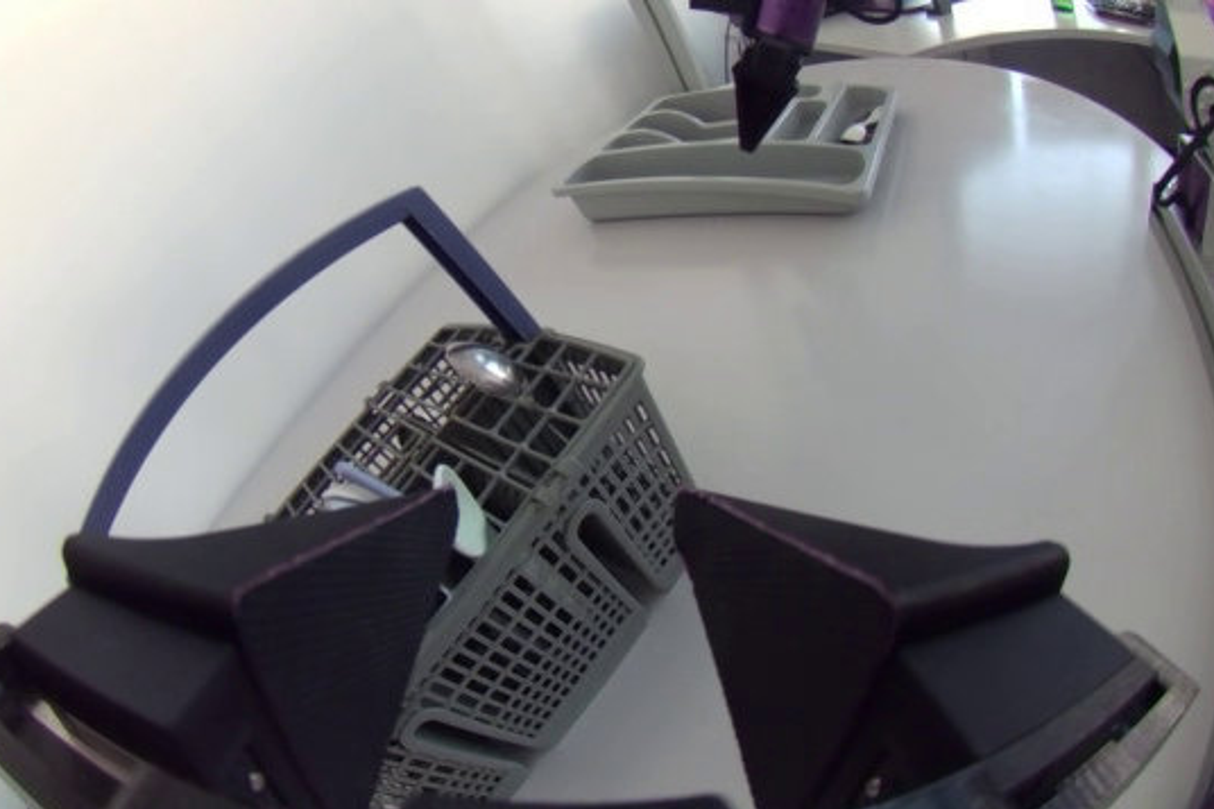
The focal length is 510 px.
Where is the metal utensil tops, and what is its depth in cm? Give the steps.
Location: (479, 361)
Opposite edges: (447, 349), (516, 383)
Apparent size = √((516 − 447)² + (383 − 349)²) = 77 px
True size ≈ 3.2 cm
Distance from the camera = focal length × true size ÷ apparent size = 510 × 3.2 ÷ 77 = 21.2 cm
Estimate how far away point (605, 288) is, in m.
0.47
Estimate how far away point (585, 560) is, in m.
0.19
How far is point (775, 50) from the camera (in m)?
0.27
